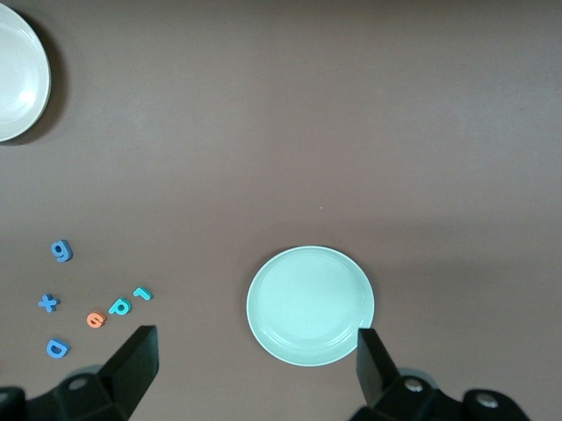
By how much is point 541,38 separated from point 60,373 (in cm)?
92.5

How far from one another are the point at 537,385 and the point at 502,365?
70mm

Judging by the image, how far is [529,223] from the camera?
52.5cm

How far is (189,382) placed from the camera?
57.6 centimetres

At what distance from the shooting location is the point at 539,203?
0.520 m

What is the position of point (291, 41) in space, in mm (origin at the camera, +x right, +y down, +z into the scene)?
(11, -248, 491)

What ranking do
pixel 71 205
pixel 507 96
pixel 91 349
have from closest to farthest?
pixel 507 96
pixel 71 205
pixel 91 349

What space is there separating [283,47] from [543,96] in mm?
390

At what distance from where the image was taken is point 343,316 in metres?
0.549

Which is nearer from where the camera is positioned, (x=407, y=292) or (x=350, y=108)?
(x=350, y=108)

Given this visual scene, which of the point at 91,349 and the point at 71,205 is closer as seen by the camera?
the point at 71,205

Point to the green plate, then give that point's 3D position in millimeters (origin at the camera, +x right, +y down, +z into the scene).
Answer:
(310,306), at (44, 153, 548)

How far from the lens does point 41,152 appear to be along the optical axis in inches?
20.50

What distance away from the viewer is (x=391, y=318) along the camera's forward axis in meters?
0.552

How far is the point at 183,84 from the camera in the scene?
50.3 cm

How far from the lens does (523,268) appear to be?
1.757 ft

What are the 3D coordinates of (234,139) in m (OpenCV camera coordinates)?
(-0.074, -0.109, 0.514)

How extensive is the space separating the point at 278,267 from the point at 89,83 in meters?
0.401
